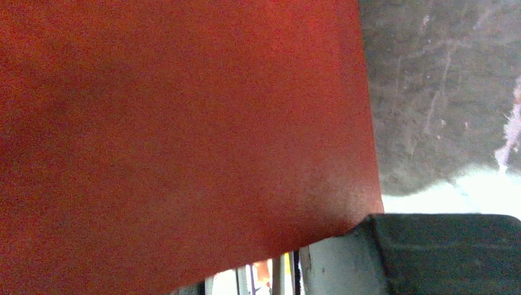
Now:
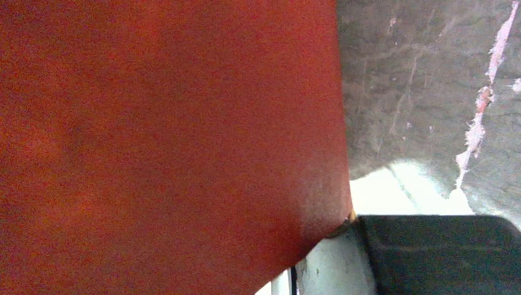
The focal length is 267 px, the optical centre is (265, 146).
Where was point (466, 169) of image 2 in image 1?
[506, 166]
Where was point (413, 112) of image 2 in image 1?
[447, 109]
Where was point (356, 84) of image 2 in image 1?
[389, 86]
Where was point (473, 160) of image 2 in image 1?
[514, 155]
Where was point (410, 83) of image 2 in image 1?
[444, 80]
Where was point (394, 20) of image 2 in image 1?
[427, 18]
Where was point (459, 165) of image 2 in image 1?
[498, 161]
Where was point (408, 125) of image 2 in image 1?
[443, 123]
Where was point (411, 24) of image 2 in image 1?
[445, 20]
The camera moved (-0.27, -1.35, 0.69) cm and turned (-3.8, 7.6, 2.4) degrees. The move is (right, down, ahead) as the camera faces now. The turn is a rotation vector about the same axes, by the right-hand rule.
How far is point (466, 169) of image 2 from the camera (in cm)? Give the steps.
Same point in image 1: (506, 166)
Lens distortion: small
With the camera's turn undone = (506, 166) rotated by (3.8, -7.6, -2.4) degrees = (448, 139)
Shift in y = 139 - 169 = -30 px
Pixels from centre = 139 - 146 = -7 px
Depth = (focal length × move down - pixels from centre × move ahead) / shift = (267 × (-1.35) - (-7) × 0.69) / (-30) = (-360.45 - (-4.83)) / (-30) = -355.62 / (-30) = 11.9 cm
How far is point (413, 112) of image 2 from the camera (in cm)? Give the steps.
Same point in image 1: (447, 109)
Lens distortion: small
With the camera's turn undone = (447, 109) rotated by (3.8, -7.6, -2.4) degrees = (399, 88)
Shift in y = 88 - 112 = -24 px
Pixels from centre = 88 - 146 = -58 px
Depth = (focal length × move down - pixels from centre × move ahead) / shift = (267 × (-1.35) - (-58) × 0.69) / (-24) = (-360.45 - (-40.02)) / (-24) = -320.43 / (-24) = 13.4 cm
